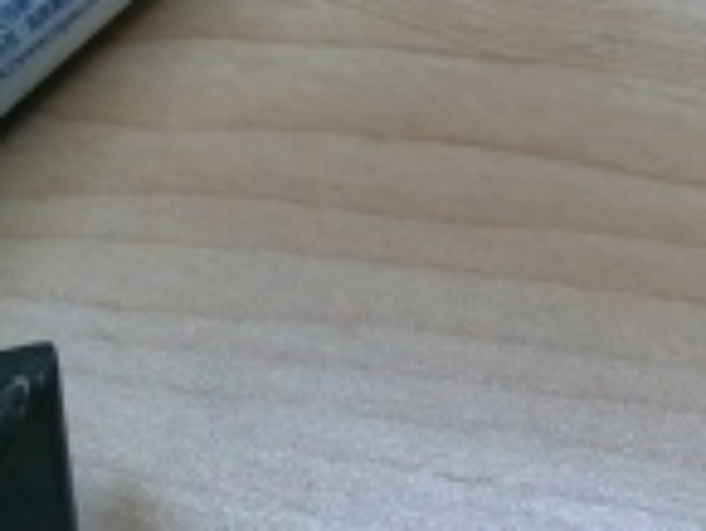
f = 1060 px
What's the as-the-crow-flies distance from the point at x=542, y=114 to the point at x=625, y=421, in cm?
about 4.1 centimeters

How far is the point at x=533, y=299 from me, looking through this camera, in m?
about 0.115 meters

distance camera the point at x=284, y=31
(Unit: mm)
about 137 millimeters

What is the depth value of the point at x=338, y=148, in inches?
about 5.0 inches

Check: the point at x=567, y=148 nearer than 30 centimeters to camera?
yes

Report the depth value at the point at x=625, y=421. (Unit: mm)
about 107 millimeters

